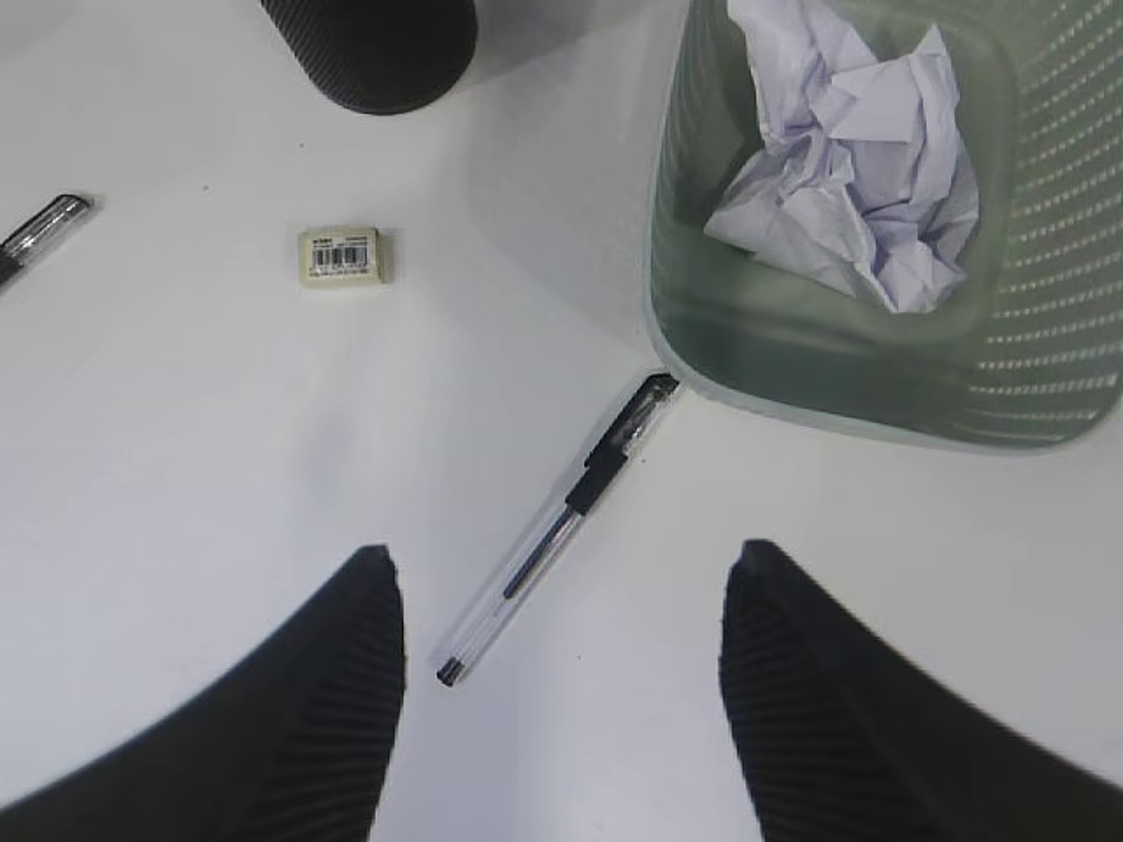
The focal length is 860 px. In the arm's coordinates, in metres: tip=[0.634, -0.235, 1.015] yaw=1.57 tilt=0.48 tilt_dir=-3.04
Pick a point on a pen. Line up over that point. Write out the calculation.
Pen: at (606, 463)
Where the gripper would land: (578, 478)
Offset right in the picture ≈ 0.011 m
Offset up in the picture ≈ 0.006 m
Picture right, in the arm's axes = (cos(yaw), sin(yaw)) = (cos(1.57), sin(1.57)) = (0.001, 1.000)
Picture up, in the arm's axes = (-sin(yaw), cos(yaw)) = (-1.000, 0.001)
Move = offset right · picture right + offset up · picture up = 0.011 · (0.001, 1.000) + 0.006 · (-1.000, 0.001) = (-0.006, 0.011) m
Goal = tip + move = (0.634, -0.235) + (-0.006, 0.011) = (0.628, -0.224) m
Length of the move = √((-0.006)² + 0.011²) = 0.013 m
Lined up already (within 0.02 m)? 0.013 < 0.02, so yes
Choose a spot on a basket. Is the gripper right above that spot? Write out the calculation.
Basket: at (825, 378)
Where the gripper would land: (578, 478)
Offset right in the picture ≈ 0.101 m
Offset up in the picture ≈ 0.040 m
Picture right, in the arm's axes = (cos(yaw), sin(yaw)) = (cos(1.57), sin(1.57)) = (0.001, 1.000)
Picture up, in the arm's axes = (-sin(yaw), cos(yaw)) = (-1.000, 0.001)
Move = offset right · picture right + offset up · picture up = 0.101 · (0.001, 1.000) + 0.040 · (-1.000, 0.001) = (-0.040, 0.101) m
Goal = tip + move = (0.634, -0.235) + (-0.040, 0.101) = (0.594, -0.134) m
Length of the move = √((-0.040)² + 0.101²) = 0.109 m
Lined up (within 0.02 m)? 0.109 ≥ 0.02, so no
